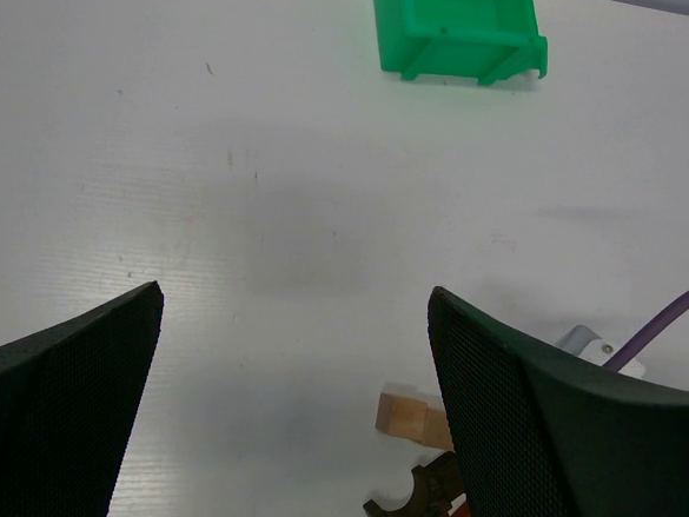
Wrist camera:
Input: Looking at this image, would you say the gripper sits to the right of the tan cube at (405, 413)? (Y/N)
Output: N
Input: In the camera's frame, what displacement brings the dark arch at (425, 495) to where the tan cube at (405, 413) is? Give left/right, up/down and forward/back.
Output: left 1.5 cm, then up 6.3 cm, then forward 0.5 cm
